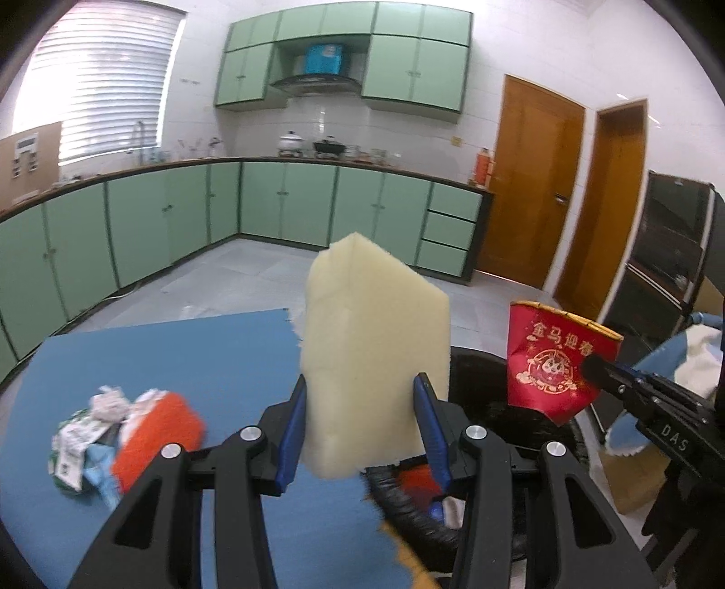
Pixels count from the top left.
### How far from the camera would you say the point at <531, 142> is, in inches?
Approximately 69.9 in.

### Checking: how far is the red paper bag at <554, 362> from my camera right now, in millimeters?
Approximately 165 mm.

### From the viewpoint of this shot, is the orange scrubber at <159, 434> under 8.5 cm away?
Nope.

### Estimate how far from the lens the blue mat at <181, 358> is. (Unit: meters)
Approximately 0.339 m.

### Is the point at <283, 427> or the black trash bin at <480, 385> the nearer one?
The point at <283, 427>.

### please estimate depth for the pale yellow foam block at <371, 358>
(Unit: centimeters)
Approximately 9.8 cm.

